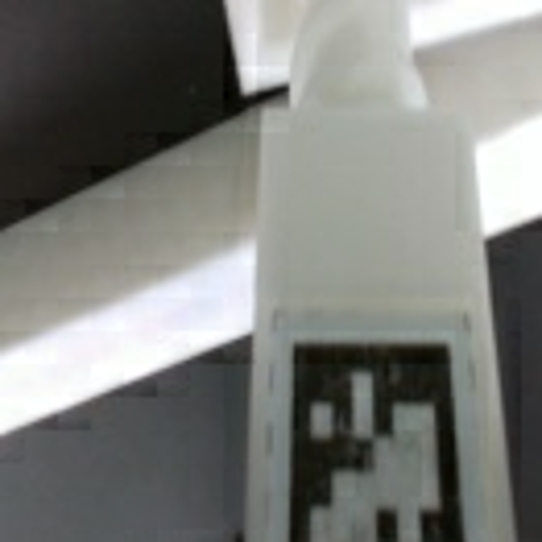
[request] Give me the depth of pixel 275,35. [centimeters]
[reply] Around 14.4 cm.
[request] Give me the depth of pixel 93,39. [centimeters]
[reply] Around 18.5 cm.
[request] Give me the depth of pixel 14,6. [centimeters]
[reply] Around 18.2 cm.
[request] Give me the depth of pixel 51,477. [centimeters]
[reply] Around 28.9 cm.
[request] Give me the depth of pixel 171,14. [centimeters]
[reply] Around 18.0 cm.
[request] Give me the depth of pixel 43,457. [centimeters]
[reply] Around 28.2 cm.
